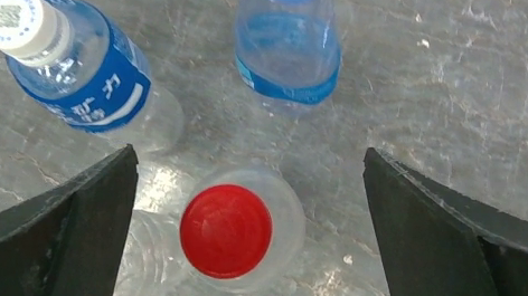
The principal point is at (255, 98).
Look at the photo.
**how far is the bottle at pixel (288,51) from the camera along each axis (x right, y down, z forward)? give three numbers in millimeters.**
(18, -25, 241)

